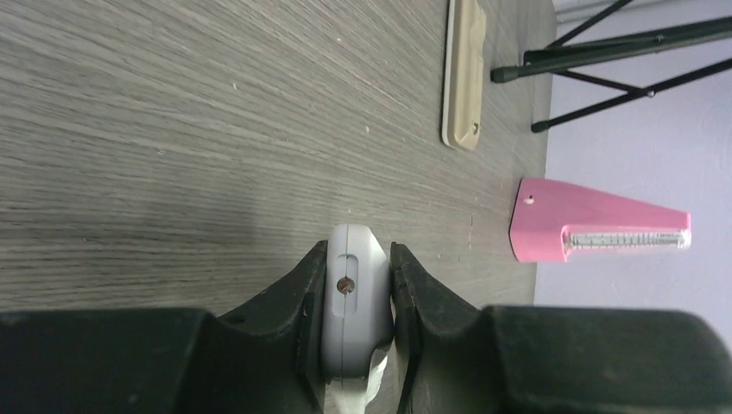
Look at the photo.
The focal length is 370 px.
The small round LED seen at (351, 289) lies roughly 0.04 m from the fingertips.
